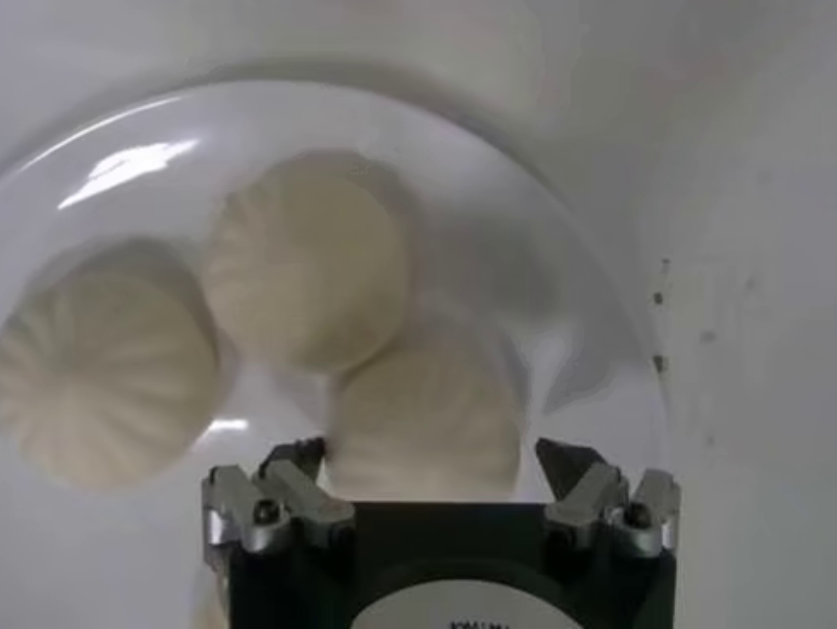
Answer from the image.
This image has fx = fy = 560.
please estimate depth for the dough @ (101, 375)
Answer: 7.3 in
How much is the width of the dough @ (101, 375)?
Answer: 3.0 in
